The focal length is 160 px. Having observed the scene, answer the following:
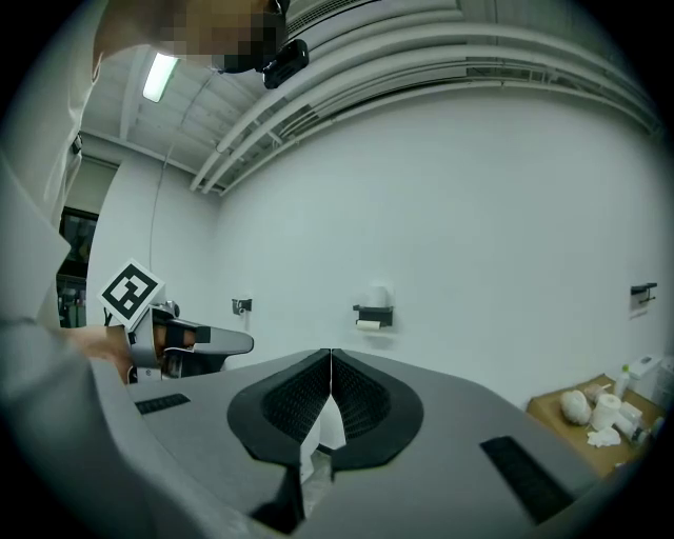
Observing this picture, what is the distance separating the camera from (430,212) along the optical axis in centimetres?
68.1

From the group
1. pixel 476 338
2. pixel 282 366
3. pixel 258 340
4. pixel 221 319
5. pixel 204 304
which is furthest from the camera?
pixel 204 304

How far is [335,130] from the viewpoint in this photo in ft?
3.51

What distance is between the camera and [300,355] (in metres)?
0.10

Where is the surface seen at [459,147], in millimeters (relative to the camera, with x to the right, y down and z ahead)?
(680, -674, 620)

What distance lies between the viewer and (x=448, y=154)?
0.65 meters

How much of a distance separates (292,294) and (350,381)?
986 millimetres

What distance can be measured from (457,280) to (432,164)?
623mm

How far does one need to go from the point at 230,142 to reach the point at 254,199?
0.62m

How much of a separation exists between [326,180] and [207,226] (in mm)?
1898

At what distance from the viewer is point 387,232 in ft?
2.54

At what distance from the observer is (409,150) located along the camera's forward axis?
76.4cm

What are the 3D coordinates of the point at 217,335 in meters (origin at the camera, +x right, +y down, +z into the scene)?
(-0.141, 0.078, 0.155)

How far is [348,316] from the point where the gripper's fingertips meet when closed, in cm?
73.5

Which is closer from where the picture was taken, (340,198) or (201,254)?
(340,198)

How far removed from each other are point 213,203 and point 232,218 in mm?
712

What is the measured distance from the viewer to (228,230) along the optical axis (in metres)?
1.66

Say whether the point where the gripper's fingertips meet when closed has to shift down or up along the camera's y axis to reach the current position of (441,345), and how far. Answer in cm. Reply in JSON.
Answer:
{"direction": "down", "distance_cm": 28.1}

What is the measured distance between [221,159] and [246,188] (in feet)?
1.88

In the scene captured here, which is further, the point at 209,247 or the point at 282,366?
the point at 209,247

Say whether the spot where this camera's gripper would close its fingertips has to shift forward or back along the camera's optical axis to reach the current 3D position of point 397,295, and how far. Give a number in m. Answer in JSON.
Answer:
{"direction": "forward", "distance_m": 0.604}

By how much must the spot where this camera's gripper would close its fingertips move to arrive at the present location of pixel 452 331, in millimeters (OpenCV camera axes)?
(503, 213, 465)

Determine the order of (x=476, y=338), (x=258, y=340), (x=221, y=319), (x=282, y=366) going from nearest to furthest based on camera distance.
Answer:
(x=282, y=366) → (x=476, y=338) → (x=258, y=340) → (x=221, y=319)

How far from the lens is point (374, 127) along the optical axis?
2.955 feet

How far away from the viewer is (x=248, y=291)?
1.27 metres

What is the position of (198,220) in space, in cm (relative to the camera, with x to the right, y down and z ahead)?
(-187.1, -66.1, 170.2)

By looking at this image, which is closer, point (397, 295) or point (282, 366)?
point (282, 366)
